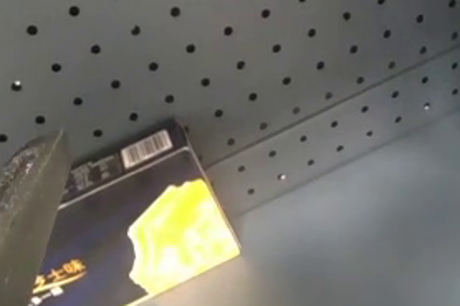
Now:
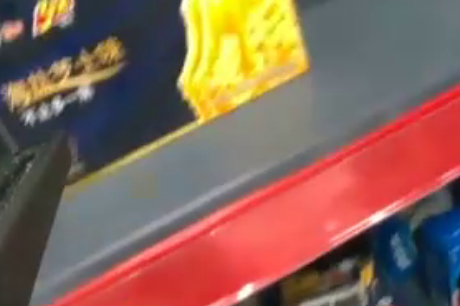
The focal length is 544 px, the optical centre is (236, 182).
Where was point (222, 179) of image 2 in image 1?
out of view
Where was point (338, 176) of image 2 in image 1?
out of view
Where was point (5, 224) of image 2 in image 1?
on the gripper
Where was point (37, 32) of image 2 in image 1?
out of view
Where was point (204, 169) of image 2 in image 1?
out of view
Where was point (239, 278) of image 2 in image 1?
out of view
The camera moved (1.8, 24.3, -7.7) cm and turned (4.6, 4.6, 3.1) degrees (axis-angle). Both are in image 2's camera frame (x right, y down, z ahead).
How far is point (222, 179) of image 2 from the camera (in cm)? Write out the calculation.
In image 1: out of view, so can't triangulate
Depth by eye ≈ 25.4 cm
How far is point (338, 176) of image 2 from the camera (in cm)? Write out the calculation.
In image 1: out of view, so can't triangulate
Depth by eye ≈ 25.2 cm
